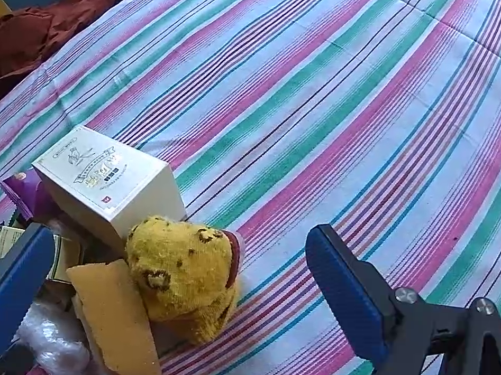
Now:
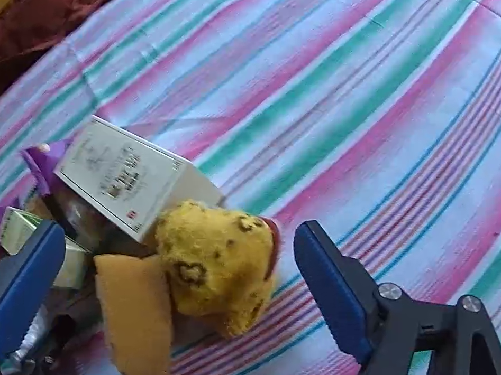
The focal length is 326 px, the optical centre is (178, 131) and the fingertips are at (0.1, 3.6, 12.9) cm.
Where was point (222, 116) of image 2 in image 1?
[188, 139]
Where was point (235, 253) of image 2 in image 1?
[196, 262]
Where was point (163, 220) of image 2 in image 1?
[131, 234]
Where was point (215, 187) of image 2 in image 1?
[181, 203]
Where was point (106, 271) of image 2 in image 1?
[81, 280]
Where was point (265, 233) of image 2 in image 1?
[224, 243]
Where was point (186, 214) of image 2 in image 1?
[152, 227]
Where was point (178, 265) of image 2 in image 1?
[145, 274]
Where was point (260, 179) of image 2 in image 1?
[224, 196]
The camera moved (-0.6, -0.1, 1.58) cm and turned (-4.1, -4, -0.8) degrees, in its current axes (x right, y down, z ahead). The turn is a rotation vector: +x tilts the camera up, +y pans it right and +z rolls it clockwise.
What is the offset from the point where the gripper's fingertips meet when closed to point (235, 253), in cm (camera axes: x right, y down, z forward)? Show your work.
Same point in image 1: (196, 262)
Lens distortion: too large to triangulate
Depth ≈ 12.8 cm
Right of the camera ≈ 2.4 cm
Down from the camera ≈ 5.1 cm
From the fingertips = (right, down, depth) − fingertips = (2.4, 5.1, 12.8) − (0.1, 3.6, 12.9) = (2.3, 1.5, -0.1) cm
Is that point where the fingertips would close? maybe
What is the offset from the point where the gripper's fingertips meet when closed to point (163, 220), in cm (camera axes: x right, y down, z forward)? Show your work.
Same point in image 1: (131, 234)
Lens distortion: too large to triangulate
Depth ≈ 15.3 cm
Right of the camera = (x − centre x) × depth / focal length = (163 − 178) × 15.3 / 326 = -0.7 cm
Down from the camera = (y − centre y) × depth / focal length = (220 − 131) × 15.3 / 326 = 4.2 cm
From the fingertips = (right, down, depth) − fingertips = (-0.7, 4.2, 15.3) − (0.1, 3.6, 12.9) = (-0.8, 0.6, 2.4) cm
Is that point where the fingertips would close? no
